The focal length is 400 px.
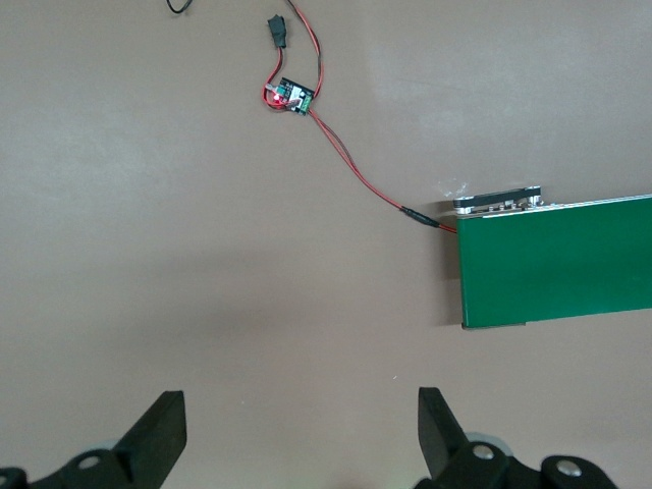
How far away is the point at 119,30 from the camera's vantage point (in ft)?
1.76

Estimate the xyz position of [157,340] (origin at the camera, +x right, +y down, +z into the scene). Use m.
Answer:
(-0.273, 0.146, 0.625)

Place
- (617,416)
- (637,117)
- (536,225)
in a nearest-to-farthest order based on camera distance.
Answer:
(536,225), (637,117), (617,416)

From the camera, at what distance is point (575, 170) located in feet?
1.81

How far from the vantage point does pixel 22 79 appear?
0.56 metres

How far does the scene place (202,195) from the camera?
0.58m

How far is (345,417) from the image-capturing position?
639 millimetres

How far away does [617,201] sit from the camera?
0.49m

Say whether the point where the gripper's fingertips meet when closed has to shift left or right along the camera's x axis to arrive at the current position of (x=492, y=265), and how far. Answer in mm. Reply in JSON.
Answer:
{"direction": "right", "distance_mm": 223}

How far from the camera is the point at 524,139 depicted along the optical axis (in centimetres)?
54.6

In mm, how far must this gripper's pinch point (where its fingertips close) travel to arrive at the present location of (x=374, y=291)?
439

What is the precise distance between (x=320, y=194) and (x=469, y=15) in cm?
30.8

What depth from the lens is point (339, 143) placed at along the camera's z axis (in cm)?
55.7

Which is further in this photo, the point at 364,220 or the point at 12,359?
the point at 12,359

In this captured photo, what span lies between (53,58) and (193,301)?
393 mm

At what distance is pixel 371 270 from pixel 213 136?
300 mm

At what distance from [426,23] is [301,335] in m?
0.48

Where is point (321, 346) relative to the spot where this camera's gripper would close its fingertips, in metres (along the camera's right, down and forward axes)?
(-0.002, 0.091, 0.452)

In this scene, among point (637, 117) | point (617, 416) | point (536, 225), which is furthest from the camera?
point (617, 416)

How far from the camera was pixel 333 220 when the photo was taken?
578 millimetres

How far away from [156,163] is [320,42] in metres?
0.29

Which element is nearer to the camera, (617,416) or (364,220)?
(364,220)

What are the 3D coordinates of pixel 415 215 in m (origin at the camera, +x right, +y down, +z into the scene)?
(0.124, -0.048, 0.569)

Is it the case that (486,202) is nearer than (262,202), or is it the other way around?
(486,202)

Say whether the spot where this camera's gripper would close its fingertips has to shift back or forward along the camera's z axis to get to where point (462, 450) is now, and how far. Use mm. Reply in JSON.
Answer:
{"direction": "back", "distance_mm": 55}

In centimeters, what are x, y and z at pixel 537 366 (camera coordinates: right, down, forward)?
(32.4, 18.2, 60.9)

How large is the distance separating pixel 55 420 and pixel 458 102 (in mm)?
816
